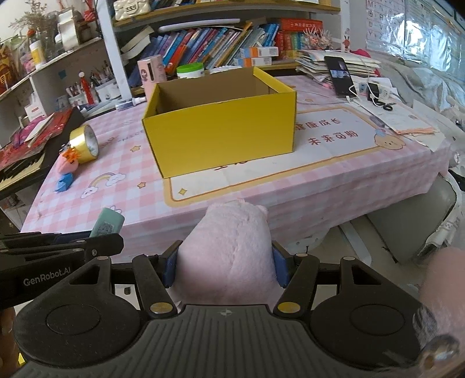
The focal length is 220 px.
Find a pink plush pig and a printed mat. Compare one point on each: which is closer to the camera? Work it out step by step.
Pink plush pig: at (230, 250), depth ≈ 11.1 cm
Printed mat: at (334, 151), depth ≈ 37.9 cm
Compare the depths: 11.1 < 37.9
Closer: pink plush pig
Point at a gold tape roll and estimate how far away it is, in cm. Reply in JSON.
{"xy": [84, 144], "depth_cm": 41.0}
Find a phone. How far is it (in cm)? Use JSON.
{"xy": [339, 76], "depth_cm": 54.8}
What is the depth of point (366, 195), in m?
0.40
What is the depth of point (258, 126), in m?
0.34
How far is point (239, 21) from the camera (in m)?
0.69
